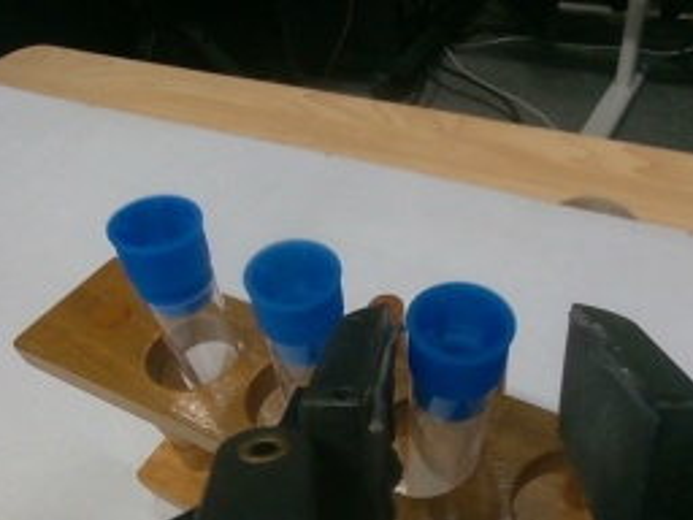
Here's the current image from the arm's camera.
What would you say the width of the blue-capped test tube @ (x=158, y=236) is (centimetres)?
Answer: Width-wise, the blue-capped test tube @ (x=158, y=236) comes in at 1.4 cm.
Work out how far the blue-capped test tube @ (x=158, y=236) is from the camera's viewpoint. Give it in centimetres.
Answer: From the viewpoint of this photo, the blue-capped test tube @ (x=158, y=236) is 10.8 cm away.
how long is the blue-capped test tube @ (x=158, y=236)
Give it in centimetres.
Answer: From one end to the other, the blue-capped test tube @ (x=158, y=236) is roughly 4.0 cm.
